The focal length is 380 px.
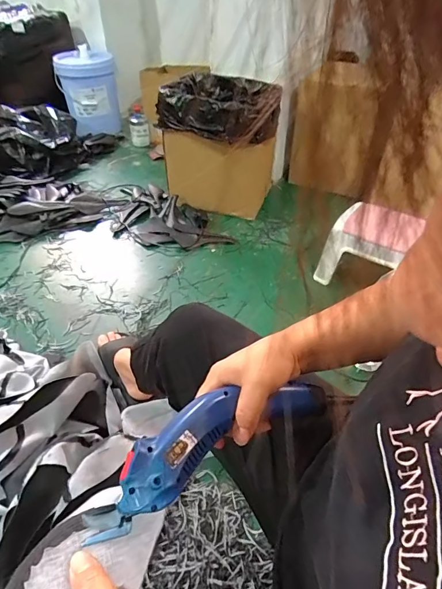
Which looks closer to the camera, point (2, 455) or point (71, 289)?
point (2, 455)

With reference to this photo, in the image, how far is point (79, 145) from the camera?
1.726 meters

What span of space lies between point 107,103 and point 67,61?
23.7cm

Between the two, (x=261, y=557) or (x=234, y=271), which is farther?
(x=234, y=271)

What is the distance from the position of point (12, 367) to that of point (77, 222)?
2.358 ft

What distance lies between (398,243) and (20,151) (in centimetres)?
151.0

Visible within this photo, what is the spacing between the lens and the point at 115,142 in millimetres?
1935

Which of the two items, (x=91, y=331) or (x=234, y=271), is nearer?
(x=91, y=331)

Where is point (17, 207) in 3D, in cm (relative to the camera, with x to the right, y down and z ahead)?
(-71.9, -30.6, 134.6)

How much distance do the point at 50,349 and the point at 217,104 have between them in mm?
874

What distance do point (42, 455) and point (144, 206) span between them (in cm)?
104.0

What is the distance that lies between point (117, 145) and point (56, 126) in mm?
311

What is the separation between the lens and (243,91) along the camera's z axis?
4.570 ft

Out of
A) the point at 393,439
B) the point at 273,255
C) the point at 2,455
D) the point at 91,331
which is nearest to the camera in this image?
the point at 393,439

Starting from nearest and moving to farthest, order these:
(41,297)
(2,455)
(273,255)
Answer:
(2,455) < (41,297) < (273,255)

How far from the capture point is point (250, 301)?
3.738 feet

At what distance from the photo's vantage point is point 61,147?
65.58 inches

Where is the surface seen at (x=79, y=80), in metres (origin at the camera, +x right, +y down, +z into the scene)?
(-0.653, -0.988, 1.760)

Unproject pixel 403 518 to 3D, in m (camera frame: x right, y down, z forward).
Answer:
(0.111, 0.136, 0.231)

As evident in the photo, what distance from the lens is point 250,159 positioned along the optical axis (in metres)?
1.710

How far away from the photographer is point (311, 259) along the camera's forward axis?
128.7 centimetres

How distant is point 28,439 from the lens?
688mm

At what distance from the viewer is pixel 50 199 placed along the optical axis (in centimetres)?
142.8
